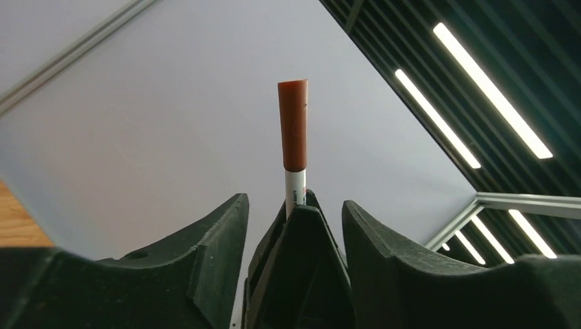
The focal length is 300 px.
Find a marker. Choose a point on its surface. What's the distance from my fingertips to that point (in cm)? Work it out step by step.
Where the fingertips would meet: at (294, 204), depth ≈ 14.9 cm
Marker: at (291, 88), depth ≈ 11.4 cm
Forward = object depth - fingertip depth = 11.4 - 14.9 = -3.5 cm
Right of the fingertips ≈ -0.1 cm
Down from the fingertips ≈ -4.9 cm
Total distance = √(forward² + right² + down²) = √((-3.5)² + (-0.1)² + (-4.9)²) = 6.0 cm
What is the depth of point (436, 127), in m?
2.678
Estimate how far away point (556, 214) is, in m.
0.568
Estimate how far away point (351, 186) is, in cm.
80.1
